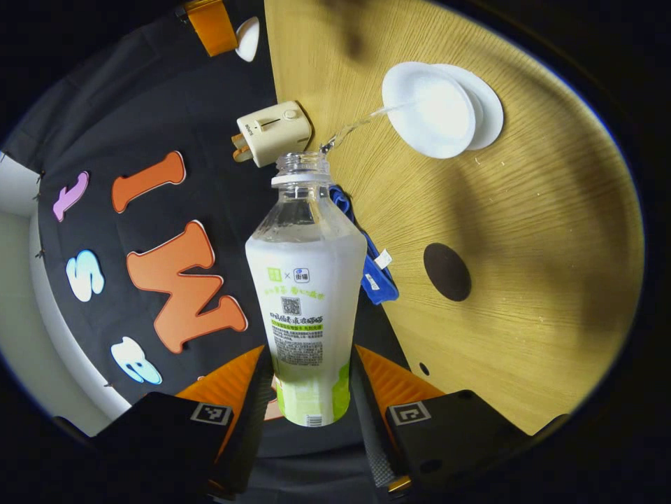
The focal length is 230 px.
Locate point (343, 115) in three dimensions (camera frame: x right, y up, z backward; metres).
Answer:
(0.024, 0.282, -0.340)

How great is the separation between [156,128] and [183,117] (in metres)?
0.117

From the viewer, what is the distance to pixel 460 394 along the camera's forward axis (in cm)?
6.8

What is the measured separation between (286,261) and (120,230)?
0.775 m

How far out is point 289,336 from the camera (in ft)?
0.314

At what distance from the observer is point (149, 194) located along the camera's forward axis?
1.647 ft

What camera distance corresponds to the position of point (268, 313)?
97mm

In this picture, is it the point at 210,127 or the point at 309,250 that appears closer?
the point at 309,250

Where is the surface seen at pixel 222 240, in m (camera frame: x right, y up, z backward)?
(-0.309, 0.037, -0.559)

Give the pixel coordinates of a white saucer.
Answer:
(490, 112)

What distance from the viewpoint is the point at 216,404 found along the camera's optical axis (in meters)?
0.064

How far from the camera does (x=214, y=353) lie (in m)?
0.527

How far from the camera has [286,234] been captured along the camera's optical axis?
0.089 metres

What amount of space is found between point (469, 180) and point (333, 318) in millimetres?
198

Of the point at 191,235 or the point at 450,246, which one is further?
the point at 191,235

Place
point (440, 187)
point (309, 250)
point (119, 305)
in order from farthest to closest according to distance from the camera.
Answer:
point (119, 305) > point (440, 187) > point (309, 250)

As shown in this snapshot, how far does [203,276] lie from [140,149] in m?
0.594

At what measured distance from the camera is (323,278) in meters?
0.088
